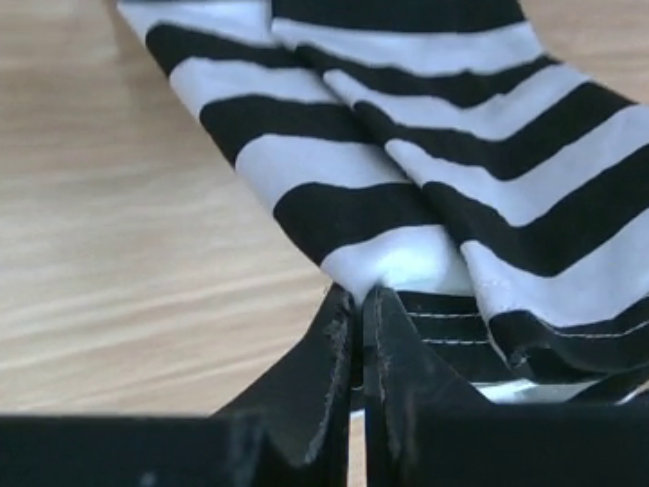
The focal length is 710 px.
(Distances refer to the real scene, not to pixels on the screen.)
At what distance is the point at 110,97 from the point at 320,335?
14.8 centimetres

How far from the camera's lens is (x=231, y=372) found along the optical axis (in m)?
0.282

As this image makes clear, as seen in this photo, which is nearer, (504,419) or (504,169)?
(504,419)

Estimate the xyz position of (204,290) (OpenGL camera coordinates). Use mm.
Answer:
(-44, -17, -265)

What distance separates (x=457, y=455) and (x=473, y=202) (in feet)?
0.502

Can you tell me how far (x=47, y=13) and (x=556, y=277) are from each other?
0.164 meters

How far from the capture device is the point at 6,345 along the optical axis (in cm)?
23.8

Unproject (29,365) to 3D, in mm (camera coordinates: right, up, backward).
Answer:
(-97, -40, -243)

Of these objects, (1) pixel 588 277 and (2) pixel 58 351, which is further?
(2) pixel 58 351

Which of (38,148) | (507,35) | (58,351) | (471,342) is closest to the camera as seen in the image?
(471,342)

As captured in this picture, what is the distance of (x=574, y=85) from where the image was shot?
0.228 metres

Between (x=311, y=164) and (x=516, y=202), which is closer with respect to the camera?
(x=311, y=164)

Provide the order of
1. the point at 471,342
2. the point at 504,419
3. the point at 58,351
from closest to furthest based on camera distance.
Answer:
the point at 504,419, the point at 471,342, the point at 58,351

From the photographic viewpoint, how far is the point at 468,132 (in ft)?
0.724

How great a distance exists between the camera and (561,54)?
0.311 m

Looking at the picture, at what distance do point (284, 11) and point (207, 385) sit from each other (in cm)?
14.3

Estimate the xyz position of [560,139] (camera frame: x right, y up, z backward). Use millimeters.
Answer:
(73, 32, -214)

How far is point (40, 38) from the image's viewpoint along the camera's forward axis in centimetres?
21.2

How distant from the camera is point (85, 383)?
25.5 cm

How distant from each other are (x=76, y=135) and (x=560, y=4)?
0.688 ft

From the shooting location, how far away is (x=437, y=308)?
0.513ft

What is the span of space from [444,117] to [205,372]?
13.4 centimetres

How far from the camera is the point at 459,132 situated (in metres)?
0.219
